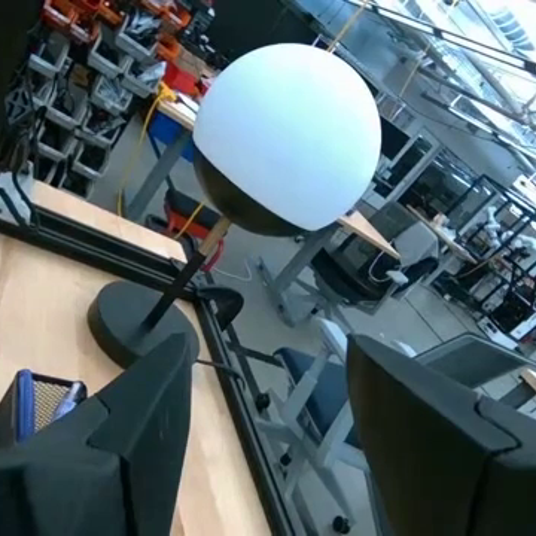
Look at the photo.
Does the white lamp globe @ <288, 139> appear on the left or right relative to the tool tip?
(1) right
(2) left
1
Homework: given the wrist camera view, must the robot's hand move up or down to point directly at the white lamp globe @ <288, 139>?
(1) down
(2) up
2
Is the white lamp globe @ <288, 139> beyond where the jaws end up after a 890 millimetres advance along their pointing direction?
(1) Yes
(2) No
2
